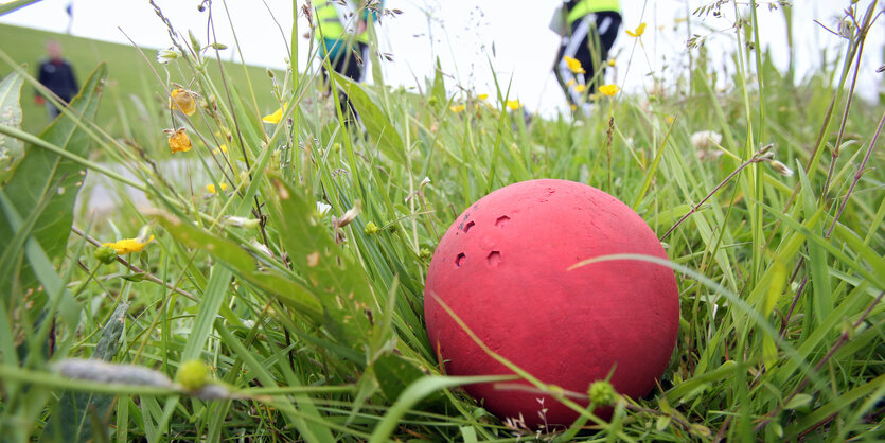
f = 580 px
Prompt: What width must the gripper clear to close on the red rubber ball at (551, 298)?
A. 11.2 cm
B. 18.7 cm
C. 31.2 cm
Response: A.

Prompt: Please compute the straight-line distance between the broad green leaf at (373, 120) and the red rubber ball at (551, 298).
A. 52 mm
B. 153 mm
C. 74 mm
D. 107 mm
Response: B.

